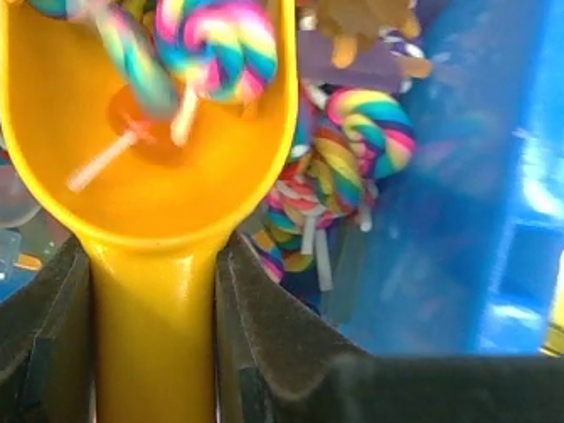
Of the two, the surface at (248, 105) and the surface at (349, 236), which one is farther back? surface at (349, 236)
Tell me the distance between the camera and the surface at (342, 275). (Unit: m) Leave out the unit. 0.193
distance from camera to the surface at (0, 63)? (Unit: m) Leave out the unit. 0.118
